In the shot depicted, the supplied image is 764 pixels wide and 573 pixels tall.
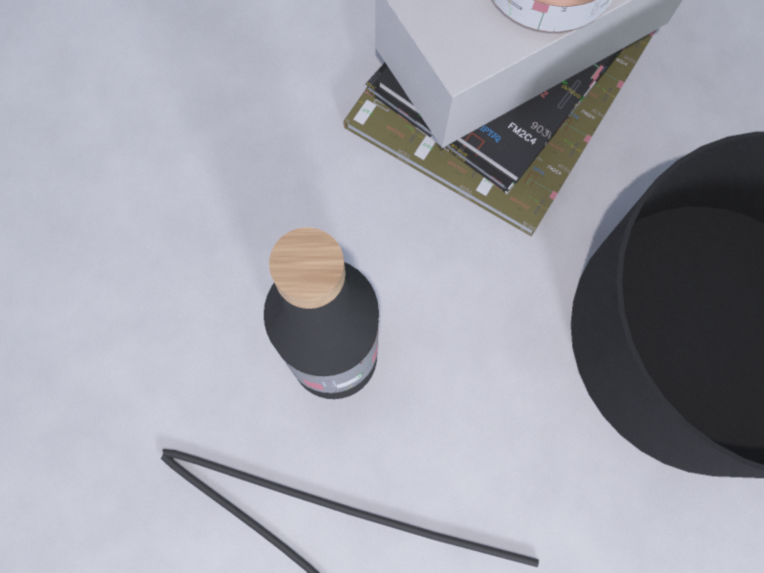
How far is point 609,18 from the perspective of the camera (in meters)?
0.491

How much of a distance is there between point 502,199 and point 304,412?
0.205 m

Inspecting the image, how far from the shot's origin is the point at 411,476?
1.683ft

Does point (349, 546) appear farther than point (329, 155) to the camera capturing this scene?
No

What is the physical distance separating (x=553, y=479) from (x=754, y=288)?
199 mm

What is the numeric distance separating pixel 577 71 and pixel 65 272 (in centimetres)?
39.0

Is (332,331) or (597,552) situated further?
(597,552)

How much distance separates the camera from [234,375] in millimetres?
528

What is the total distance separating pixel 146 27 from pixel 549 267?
0.358 meters

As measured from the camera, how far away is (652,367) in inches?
20.83

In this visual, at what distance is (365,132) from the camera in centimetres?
56.2

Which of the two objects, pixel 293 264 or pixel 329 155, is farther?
pixel 329 155

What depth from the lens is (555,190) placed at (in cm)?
55.2

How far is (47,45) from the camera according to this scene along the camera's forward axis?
1.935 feet

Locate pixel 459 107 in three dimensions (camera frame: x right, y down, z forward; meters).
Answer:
(0.049, -0.113, 0.486)

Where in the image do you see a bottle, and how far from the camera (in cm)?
[321, 314], 33.6 cm

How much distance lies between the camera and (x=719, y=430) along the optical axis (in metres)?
0.519

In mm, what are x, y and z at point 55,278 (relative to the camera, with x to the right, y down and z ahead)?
(-231, -6, 544)
